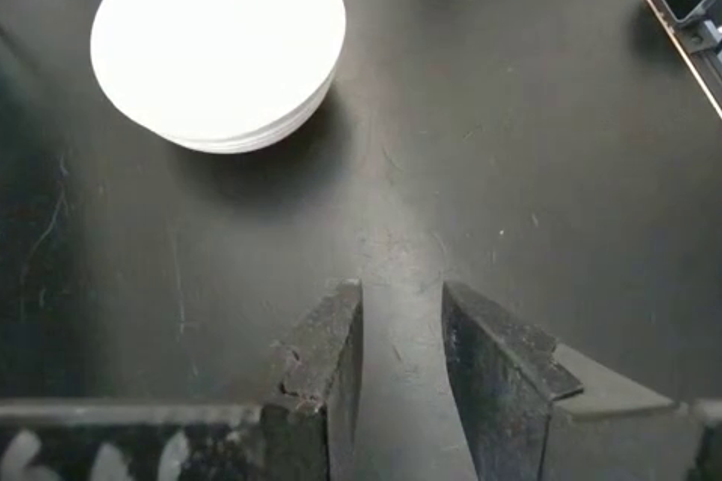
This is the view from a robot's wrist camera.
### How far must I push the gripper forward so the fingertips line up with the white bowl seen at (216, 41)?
22.5 centimetres

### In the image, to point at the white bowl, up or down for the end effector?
up

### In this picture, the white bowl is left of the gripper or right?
left

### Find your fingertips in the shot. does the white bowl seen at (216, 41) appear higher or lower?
higher

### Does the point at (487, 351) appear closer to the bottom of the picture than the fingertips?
yes

